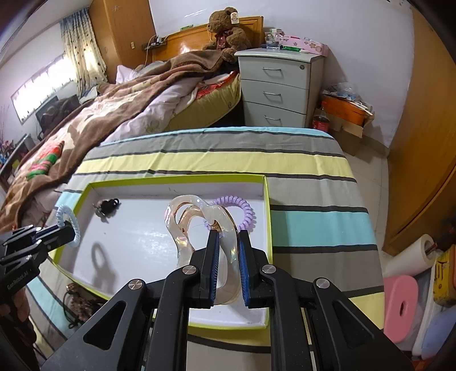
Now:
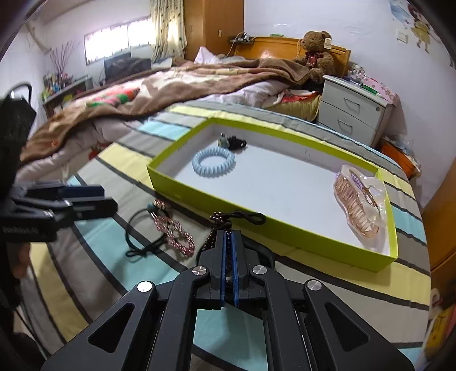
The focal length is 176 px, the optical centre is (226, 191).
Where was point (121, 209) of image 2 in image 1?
[58, 292]
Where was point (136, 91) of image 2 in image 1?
[61, 145]
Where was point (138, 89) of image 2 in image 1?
[63, 142]
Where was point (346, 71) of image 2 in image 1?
[264, 39]
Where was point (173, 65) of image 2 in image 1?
[98, 93]
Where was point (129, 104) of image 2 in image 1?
[58, 162]
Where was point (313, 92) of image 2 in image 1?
[231, 73]
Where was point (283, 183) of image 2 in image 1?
[145, 241]
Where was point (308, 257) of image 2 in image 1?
hidden
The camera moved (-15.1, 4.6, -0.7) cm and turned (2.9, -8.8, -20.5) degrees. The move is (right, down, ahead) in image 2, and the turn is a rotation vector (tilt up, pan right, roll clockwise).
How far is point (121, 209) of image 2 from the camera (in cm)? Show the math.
Match in image 1: (58, 292)
Lens distortion: too large to triangulate
Depth by eye ≈ 17.7 cm
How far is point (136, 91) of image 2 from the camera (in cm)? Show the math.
Match in image 1: (61, 145)
Lens distortion: too large to triangulate
Depth by eye ≈ 70.2 cm
